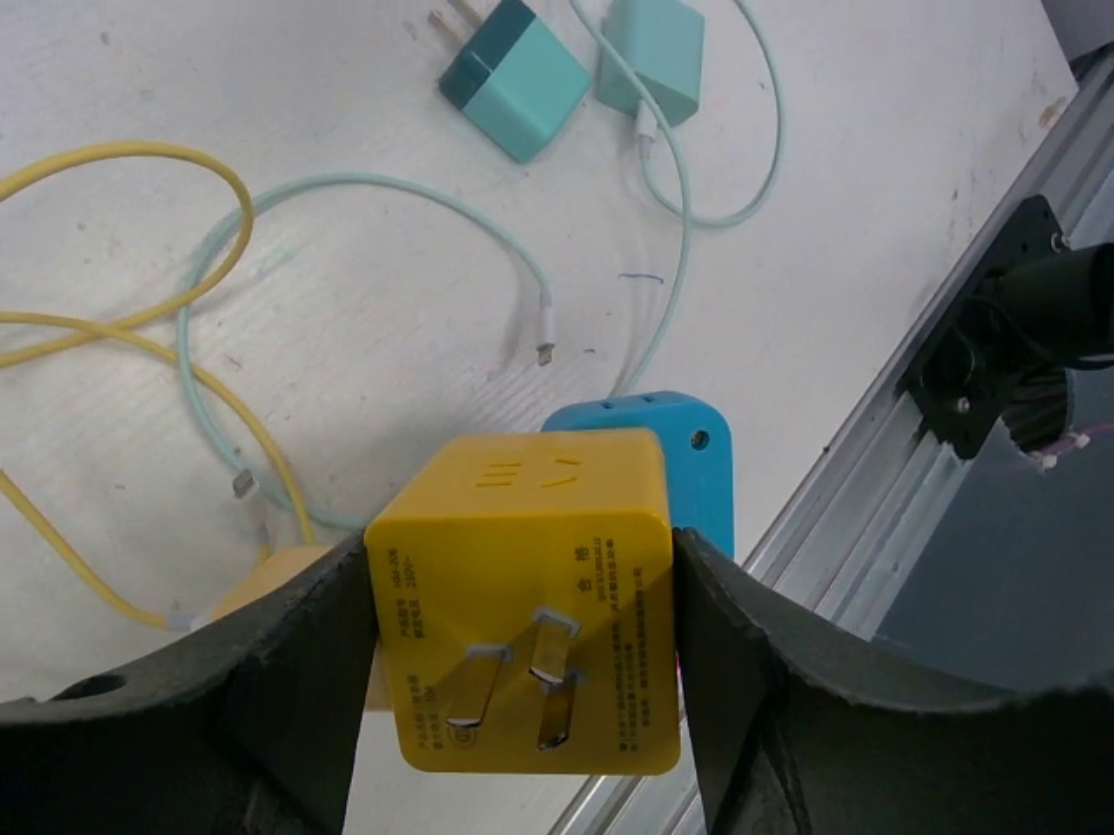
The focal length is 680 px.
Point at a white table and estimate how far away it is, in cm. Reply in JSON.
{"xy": [836, 261], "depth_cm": 36.7}
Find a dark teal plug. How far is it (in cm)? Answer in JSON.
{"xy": [514, 79], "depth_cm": 24.6}
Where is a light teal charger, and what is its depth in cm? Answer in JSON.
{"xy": [653, 61], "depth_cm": 27.7}
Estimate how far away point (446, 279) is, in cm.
25.7
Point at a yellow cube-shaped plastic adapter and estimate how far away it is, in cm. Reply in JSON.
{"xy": [523, 505], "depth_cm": 13.0}
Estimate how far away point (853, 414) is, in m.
0.37
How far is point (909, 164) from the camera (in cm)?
40.5
